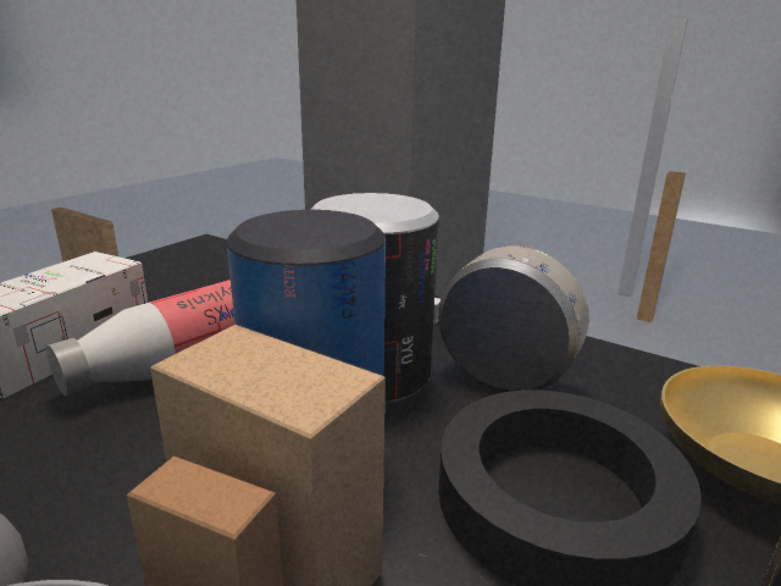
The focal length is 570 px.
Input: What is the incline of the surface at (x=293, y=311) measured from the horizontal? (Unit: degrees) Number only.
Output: 90
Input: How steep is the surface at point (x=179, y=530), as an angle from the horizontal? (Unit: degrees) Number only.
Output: 90
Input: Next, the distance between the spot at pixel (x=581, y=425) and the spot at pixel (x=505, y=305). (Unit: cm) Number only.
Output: 7.6
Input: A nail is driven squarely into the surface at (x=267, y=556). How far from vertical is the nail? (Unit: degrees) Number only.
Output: 90
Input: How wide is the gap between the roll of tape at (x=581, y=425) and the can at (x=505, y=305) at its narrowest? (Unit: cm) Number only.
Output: 1.8
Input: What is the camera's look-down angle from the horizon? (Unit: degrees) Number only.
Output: 23
